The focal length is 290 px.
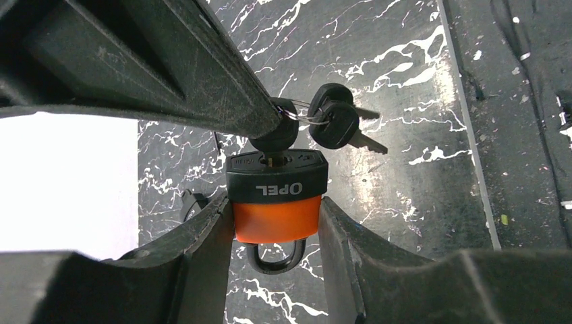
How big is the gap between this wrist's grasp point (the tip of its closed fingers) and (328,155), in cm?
15.6

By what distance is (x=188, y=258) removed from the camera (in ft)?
0.23

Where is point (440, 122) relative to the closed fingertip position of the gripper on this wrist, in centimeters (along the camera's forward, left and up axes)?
(7.0, -12.4, 5.0)

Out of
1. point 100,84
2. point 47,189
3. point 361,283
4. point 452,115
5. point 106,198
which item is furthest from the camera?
point 106,198

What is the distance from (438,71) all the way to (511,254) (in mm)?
227

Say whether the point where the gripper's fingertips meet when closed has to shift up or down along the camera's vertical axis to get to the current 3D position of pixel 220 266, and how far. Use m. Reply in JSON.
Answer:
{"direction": "down", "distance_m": 0.020}

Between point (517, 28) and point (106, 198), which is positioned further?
point (106, 198)

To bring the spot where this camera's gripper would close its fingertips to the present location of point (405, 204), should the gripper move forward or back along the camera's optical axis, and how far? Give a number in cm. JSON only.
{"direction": "forward", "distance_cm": 8.6}

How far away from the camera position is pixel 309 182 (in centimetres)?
12.7

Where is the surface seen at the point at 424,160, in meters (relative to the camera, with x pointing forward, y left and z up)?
(0.227, -0.112, 0.004)

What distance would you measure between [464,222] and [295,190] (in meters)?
0.15

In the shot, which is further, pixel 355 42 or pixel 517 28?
pixel 355 42

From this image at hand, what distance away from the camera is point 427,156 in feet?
0.74

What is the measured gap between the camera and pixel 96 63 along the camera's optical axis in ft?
0.32

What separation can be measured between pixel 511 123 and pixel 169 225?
0.54 meters

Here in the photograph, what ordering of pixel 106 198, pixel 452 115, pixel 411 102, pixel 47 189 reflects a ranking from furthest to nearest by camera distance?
pixel 106 198 > pixel 47 189 > pixel 411 102 > pixel 452 115

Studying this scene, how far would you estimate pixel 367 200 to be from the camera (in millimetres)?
260

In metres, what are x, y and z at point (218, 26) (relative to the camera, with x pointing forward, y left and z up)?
(0.101, 0.022, 0.048)

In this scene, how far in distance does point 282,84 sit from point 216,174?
18.1cm

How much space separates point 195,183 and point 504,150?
0.42 m

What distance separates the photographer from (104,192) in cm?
66.6

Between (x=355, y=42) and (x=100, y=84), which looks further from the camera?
(x=355, y=42)

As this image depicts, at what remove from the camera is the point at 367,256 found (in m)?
0.07

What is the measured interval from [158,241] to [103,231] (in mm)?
683

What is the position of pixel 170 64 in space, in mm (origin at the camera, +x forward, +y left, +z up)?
(99, 38, 34)

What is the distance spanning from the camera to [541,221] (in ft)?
0.59

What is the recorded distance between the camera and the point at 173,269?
0.06m
